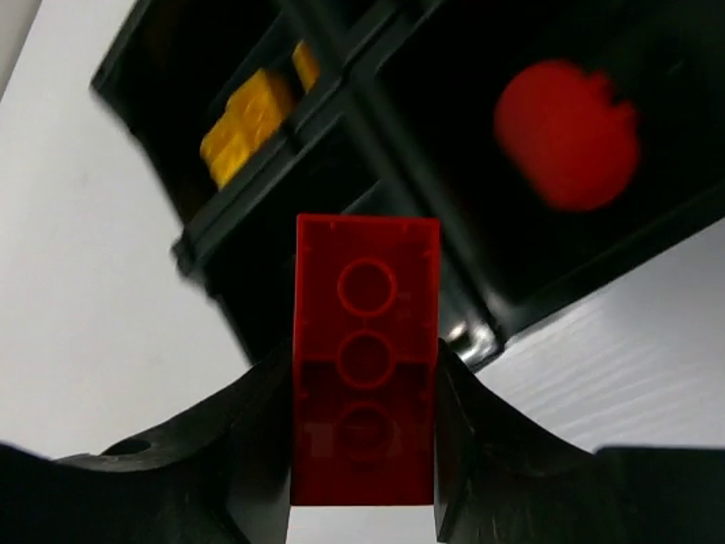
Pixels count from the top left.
- So how far away from us is point <33, 108> in this picture?
- That's 51.0 centimetres.
- So how far away from us is point <264, 378> in this picture?
- That's 11.1 centimetres.
- So how far away from us is point <367, 221> in this picture?
- That's 12.2 centimetres.
- So how far away from us is point <702, 423> in this picture?
- That's 22.2 centimetres.
- So how far away from us is point <521, 76> in this picture?
- That's 21.3 centimetres.
- So how far away from us is point <565, 165> in this picture?
- That's 20.2 centimetres.
- Is point <429, 176> in excess of 30 centimetres from the lens? Yes or no?
- no
